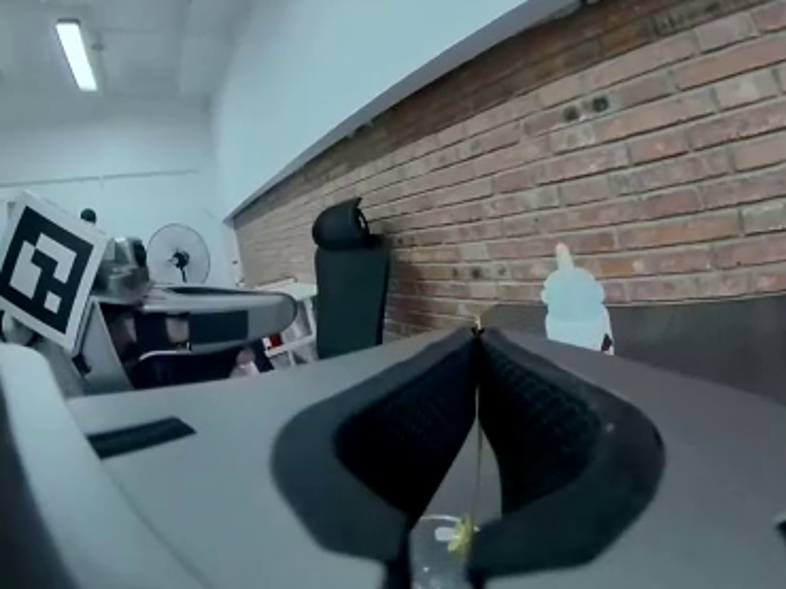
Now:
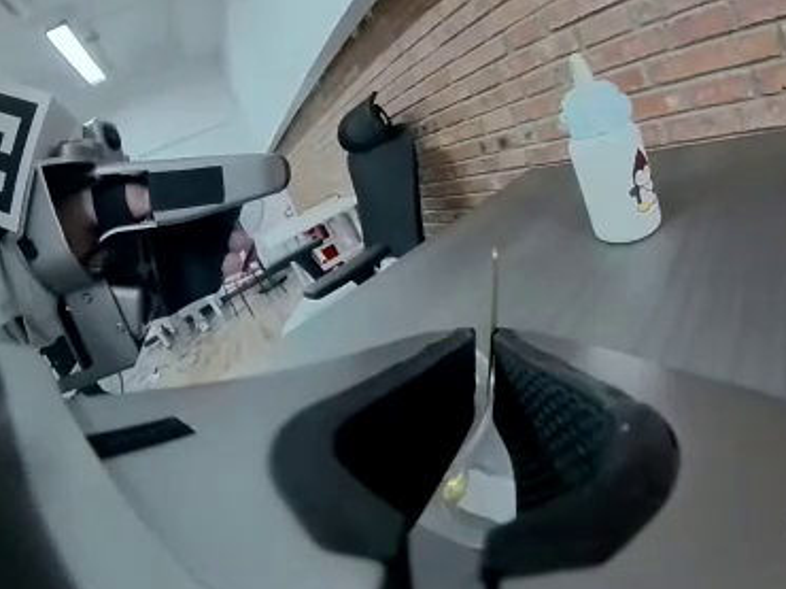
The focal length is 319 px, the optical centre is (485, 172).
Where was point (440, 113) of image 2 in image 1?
[419, 232]
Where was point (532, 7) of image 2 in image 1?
[522, 160]
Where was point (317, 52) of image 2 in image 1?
[311, 142]
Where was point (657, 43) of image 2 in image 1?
[630, 213]
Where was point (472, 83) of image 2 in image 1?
[455, 213]
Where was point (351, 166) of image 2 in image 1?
[318, 260]
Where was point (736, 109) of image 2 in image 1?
[694, 278]
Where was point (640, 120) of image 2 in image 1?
[607, 277]
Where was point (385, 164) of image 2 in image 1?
[355, 268]
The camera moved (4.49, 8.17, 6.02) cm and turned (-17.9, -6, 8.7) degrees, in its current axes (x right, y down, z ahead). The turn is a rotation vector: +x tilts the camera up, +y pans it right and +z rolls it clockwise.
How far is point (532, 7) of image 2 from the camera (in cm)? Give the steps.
In image 1: (522, 160)
Lens distortion: too large to triangulate
Depth by eye ≈ 67.2 cm
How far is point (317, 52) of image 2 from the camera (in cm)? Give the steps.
In image 1: (311, 142)
Lens distortion: too large to triangulate
Depth by eye ≈ 120.0 cm
